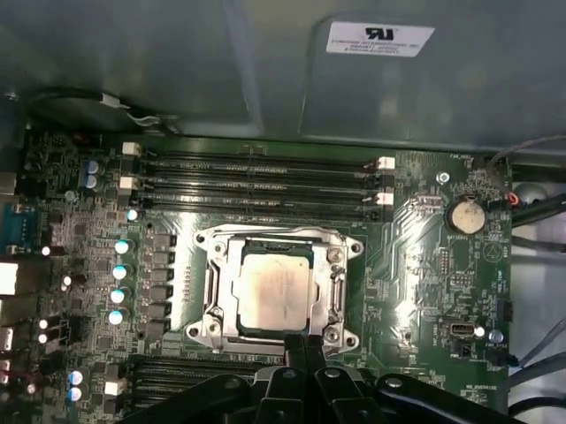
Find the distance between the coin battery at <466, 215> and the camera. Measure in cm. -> 20.8
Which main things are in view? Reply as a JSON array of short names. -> ["green circuit board", "processor in its socket", "memory slots", "round coin battery", "white label", "metal case", "cables", "black gripper"]
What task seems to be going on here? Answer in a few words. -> Robotic computer disassembly or servicing
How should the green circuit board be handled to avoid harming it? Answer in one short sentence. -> Ground yourself against static and hold it only by its edges.
